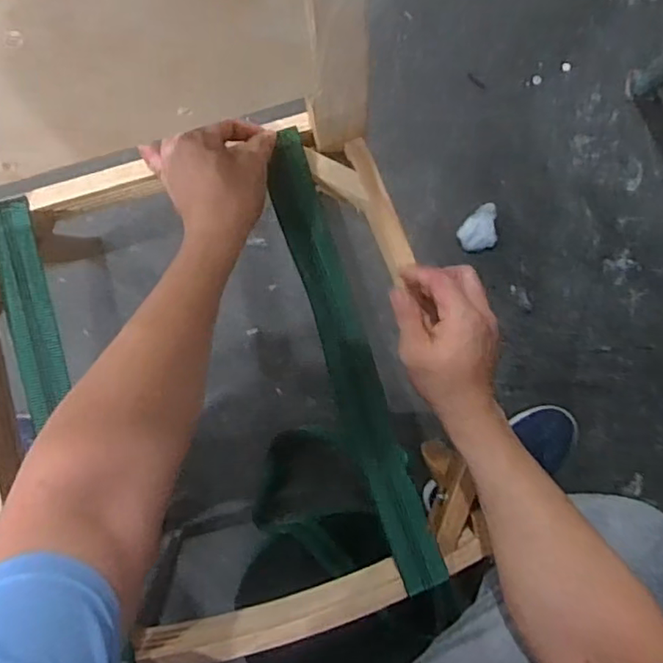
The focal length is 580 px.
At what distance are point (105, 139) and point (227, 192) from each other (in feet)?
0.324

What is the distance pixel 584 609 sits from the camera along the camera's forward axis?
426mm

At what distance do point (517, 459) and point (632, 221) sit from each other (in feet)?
2.290

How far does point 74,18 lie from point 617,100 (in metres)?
0.924

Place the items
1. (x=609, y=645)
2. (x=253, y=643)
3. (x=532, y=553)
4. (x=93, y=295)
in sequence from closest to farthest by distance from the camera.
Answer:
1. (x=609, y=645)
2. (x=532, y=553)
3. (x=253, y=643)
4. (x=93, y=295)

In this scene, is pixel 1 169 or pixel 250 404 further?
pixel 250 404

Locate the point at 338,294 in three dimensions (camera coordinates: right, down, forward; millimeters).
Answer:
(6, -36, 573)

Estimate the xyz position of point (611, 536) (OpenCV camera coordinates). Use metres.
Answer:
(0.234, 0.171, 0.484)

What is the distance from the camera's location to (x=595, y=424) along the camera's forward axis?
1.005 metres

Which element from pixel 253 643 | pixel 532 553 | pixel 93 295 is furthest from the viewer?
pixel 93 295

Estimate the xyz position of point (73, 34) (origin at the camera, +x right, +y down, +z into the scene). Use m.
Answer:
(-0.152, -0.175, 0.337)

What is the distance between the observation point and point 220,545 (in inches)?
38.38

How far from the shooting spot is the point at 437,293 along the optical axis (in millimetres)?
502

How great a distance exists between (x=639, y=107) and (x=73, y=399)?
0.997 meters

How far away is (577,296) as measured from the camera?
39.60 inches

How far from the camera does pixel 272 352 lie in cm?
97.3

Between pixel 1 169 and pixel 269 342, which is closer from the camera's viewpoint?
pixel 1 169

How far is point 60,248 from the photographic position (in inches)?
36.13

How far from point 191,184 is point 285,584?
0.706m

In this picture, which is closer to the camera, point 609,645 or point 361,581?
point 609,645

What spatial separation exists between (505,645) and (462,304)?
0.977 feet

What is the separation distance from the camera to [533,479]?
18.62 inches

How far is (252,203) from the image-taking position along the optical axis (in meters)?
0.487
